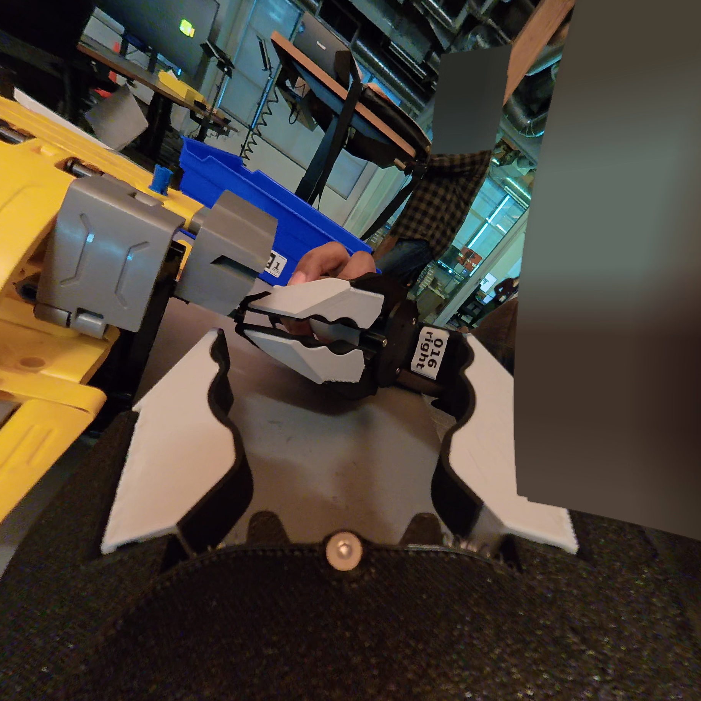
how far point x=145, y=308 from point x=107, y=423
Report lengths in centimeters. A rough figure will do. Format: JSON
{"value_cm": 8}
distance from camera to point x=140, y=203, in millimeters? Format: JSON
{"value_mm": 89}
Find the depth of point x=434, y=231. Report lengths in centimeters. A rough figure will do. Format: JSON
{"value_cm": 198}
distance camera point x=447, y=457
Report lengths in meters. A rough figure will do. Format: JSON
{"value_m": 0.07}
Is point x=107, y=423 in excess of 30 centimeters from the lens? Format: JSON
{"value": false}
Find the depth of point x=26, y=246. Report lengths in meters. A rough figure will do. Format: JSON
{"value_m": 0.07}
